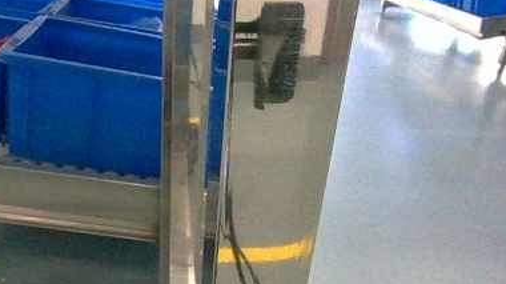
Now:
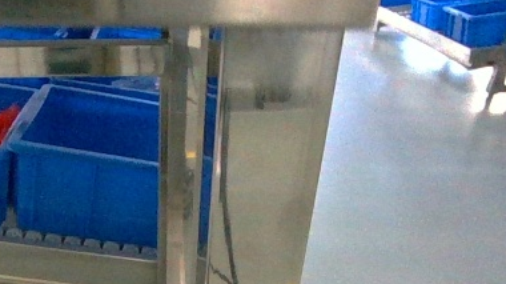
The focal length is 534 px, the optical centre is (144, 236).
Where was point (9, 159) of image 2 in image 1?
[1, 72]
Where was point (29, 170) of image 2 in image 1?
[22, 86]
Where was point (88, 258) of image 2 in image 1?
[86, 182]
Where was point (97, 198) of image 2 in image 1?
[96, 119]
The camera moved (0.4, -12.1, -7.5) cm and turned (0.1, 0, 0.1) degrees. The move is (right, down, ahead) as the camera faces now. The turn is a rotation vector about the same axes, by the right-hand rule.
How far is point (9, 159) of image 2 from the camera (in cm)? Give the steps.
Same point in image 1: (1, 72)
Lens distortion: small
Without the rotation = (1, 72) rotated by (-0.1, 0, -0.1) degrees = (1, 73)
Parallax in y = 73 - 159 = -86 px
Pixels from centre = 73 - 236 = -163 px
Depth = (focal length · move down - pixels from centre · move ahead) / parallax = (534 · (-12.1) - (-163) · (-7.5)) / (-86) = (-6461.4 - 1222.5) / (-86) = -7683.9 / (-86) = 89.3 cm
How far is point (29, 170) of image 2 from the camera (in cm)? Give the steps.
Same point in image 1: (22, 86)
Lens distortion: small
Without the rotation = (22, 86) rotated by (-0.1, 0, -0.1) degrees = (22, 87)
Parallax in y = 87 - 170 = -83 px
Pixels from centre = 87 - 236 = -149 px
Depth = (focal length · move down - pixels from centre · move ahead) / parallax = (534 · (-12.1) - (-149) · (-7.5)) / (-83) = (-6461.4 - 1117.5) / (-83) = -7578.9 / (-83) = 91.3 cm
